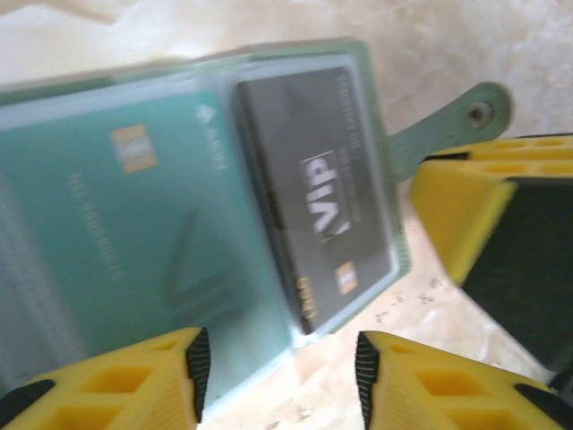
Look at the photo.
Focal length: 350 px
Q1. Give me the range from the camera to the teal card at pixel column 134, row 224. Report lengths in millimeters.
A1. 91mm.

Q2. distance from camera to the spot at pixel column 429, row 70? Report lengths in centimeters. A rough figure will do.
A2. 18cm.

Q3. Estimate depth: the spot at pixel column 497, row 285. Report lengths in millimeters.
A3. 98mm.

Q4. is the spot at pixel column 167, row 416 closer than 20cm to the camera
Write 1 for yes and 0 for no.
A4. 1

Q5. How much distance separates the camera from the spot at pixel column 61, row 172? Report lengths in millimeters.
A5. 81mm.

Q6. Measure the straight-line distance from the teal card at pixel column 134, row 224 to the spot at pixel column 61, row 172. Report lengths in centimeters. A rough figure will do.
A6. 2cm.

